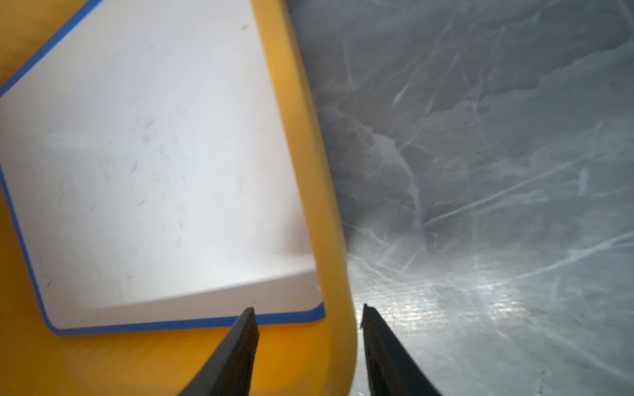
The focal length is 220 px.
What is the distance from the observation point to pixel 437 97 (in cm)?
11.2

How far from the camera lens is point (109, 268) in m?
0.18

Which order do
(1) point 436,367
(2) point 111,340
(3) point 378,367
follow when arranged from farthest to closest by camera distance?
(2) point 111,340
(1) point 436,367
(3) point 378,367

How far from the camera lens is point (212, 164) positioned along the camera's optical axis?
14.0 cm

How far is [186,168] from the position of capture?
0.479 ft

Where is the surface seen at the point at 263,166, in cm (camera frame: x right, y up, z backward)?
(-2.9, 1.6, -13.5)

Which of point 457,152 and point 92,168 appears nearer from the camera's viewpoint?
point 457,152

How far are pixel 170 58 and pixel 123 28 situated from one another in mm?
44

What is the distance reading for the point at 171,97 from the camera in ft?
0.46

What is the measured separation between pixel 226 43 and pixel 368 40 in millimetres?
81

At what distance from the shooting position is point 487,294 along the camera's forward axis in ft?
0.38

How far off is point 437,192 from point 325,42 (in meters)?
0.10

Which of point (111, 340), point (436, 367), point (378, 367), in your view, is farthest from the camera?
point (111, 340)

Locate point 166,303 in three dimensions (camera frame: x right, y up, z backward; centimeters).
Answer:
(-10.7, -7.6, -16.5)

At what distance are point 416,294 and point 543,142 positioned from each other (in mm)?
92

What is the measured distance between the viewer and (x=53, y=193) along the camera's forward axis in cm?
19.4

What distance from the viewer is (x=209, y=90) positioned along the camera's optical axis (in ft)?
0.44

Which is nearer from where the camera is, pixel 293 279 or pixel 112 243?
pixel 293 279

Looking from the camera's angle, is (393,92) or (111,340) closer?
(393,92)

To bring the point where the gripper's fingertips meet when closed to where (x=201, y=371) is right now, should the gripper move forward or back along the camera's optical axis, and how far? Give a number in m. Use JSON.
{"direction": "back", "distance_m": 0.032}

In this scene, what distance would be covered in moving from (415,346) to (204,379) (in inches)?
4.77

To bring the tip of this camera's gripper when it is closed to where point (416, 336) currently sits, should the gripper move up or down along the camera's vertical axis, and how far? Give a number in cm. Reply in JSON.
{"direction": "down", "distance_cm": 2.7}

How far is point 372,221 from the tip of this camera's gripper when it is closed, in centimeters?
6.1

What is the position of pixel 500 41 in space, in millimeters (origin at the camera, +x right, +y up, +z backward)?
(87, 65, -102)

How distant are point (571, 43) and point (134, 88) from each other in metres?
0.24

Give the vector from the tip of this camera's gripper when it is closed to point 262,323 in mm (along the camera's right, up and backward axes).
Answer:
(-33, -30, -53)

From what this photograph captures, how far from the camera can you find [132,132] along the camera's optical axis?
156 mm
